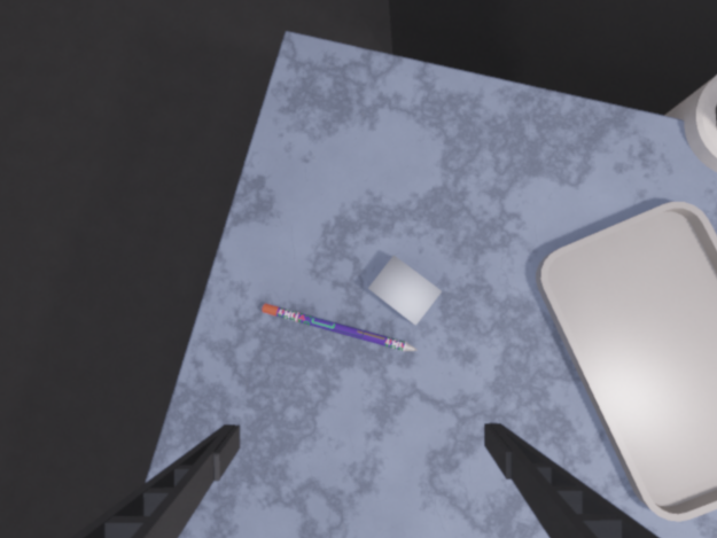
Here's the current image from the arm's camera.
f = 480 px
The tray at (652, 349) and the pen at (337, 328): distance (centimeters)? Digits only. 25.4
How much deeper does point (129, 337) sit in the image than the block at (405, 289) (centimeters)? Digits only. 72.6
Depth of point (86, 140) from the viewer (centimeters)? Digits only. 117.5
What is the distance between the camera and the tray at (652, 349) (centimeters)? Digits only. 38.6
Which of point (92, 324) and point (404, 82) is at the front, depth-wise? point (404, 82)
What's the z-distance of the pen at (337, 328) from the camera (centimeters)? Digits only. 41.0
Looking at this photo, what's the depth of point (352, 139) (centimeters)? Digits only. 43.0
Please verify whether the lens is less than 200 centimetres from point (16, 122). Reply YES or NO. YES
